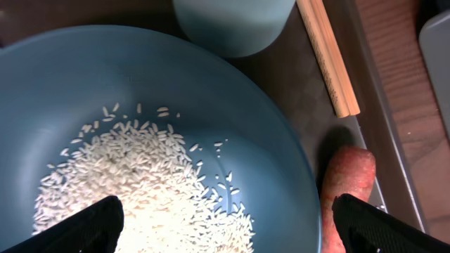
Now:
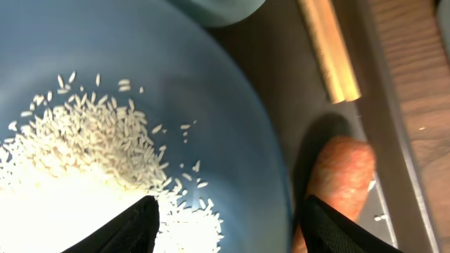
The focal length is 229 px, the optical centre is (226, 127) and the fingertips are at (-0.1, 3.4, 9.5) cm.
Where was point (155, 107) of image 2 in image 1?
[191, 129]
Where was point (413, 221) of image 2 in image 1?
[405, 208]
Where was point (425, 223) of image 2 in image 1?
[415, 209]
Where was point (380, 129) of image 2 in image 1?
[377, 137]
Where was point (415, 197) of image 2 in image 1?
[407, 191]
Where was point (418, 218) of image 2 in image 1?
[409, 206]
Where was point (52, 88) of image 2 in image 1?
[98, 119]
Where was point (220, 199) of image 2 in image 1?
[250, 202]
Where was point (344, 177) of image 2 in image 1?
[354, 180]
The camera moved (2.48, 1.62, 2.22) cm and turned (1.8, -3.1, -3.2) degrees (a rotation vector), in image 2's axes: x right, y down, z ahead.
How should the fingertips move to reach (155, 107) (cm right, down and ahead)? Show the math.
Match in image 1: (191, 129)
Lens distortion: small
With the camera's turn undone = (191, 129) rotated by (-1.8, 3.1, 3.2) degrees = (203, 135)
Shift in x = 203 - 155 = 48 px
Pixels from centre = 203 - 226 = -23 px
Depth = (focal length · move right - pixels from centre · move ahead) / shift = (229 · 2.48 - (-23) · 2.22) / 48 = (567.92 - (-51.06)) / 48 = 618.98 / 48 = 12.9 cm
Right of the camera = (x - centre x) · depth / focal length = (155 - 226) · 12.9 / 229 = -4.0 cm
Down from the camera = (y - centre y) · depth / focal length = (107 - 127) · 12.9 / 229 = -1.1 cm
Offset = (right, down, depth) - fingertips = (-4.0, -1.1, 12.9) - (-0.1, 3.4, 9.5) = (-3.9, -4.5, 3.4) cm
Would the fingertips close on that exact spot? no
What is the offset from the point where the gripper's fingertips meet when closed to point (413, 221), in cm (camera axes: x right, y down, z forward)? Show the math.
Match in image 1: (405, 208)
Lens distortion: small
With the camera's turn undone = (405, 208) rotated by (-1.8, 3.1, 3.2) degrees = (423, 231)
Shift in x = 423 - 413 = 10 px
Pixels from centre = 423 - 226 = 197 px
Depth = (focal length · move right - pixels from centre · move ahead) / shift = (229 · 2.48 - 197 · 2.22) / 10 = (567.92 - 437.34) / 10 = 130.58 / 10 = 13.1 cm
Right of the camera ≈ 10.8 cm
Down from the camera ≈ 5.5 cm
Offset = (right, down, depth) - fingertips = (10.8, 5.5, 13.1) - (-0.1, 3.4, 9.5) = (10.9, 2.1, 3.6) cm
Would the fingertips close on that exact spot? no
